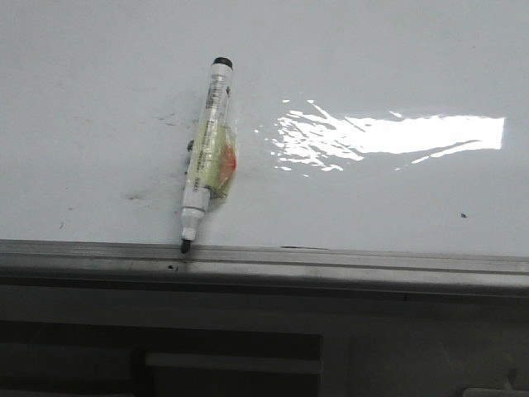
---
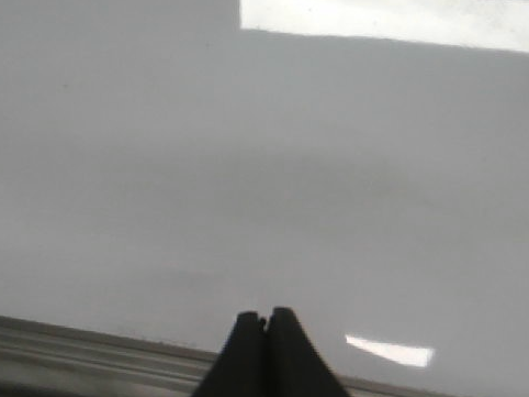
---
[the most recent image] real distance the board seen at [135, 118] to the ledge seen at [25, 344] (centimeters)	7.3
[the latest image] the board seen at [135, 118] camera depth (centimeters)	16.6
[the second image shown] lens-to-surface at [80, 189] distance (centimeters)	16.4
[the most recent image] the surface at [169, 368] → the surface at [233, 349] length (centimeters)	6.5
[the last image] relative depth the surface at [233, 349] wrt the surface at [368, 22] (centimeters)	-7.2
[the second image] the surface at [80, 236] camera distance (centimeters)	16.3
